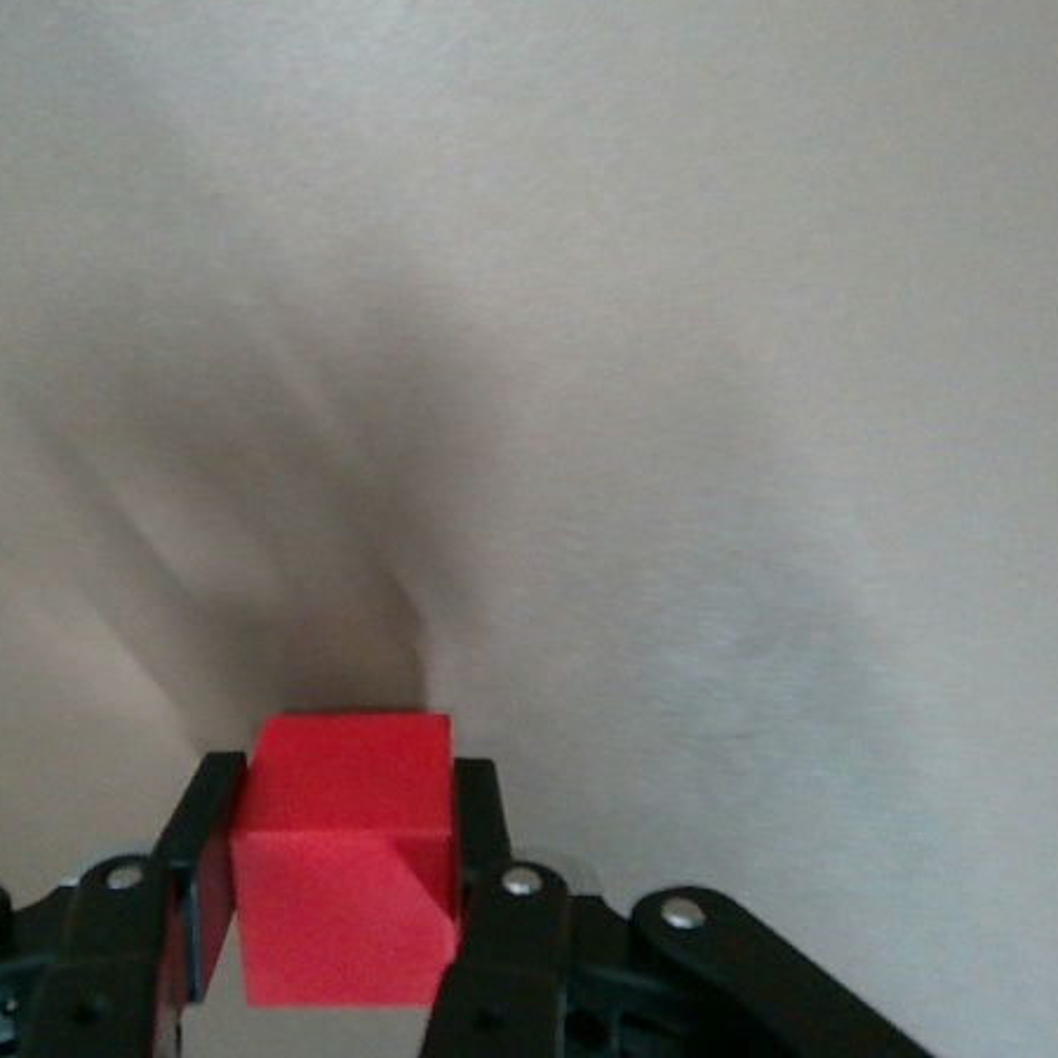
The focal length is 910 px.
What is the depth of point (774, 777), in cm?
17.2
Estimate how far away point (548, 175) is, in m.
0.15
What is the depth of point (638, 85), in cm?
14.5
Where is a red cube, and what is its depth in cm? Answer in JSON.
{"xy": [342, 854], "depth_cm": 13.5}
